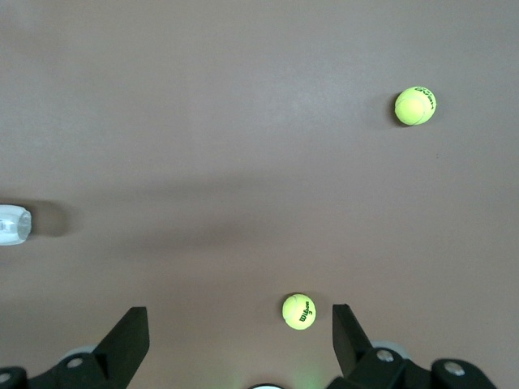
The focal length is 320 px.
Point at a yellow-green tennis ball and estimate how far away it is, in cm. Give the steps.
Position in the image: (415, 104)
Edges: (415, 87), (415, 125)
Span in the image = 125 - 87 = 38 px
Physical span ≈ 6.6 cm
Depth = focal length * physical span / span in the image = 320 * 6.6 / 38 = 55.6 cm
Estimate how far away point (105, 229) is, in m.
0.651
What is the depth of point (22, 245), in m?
0.660
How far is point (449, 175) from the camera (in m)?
0.620
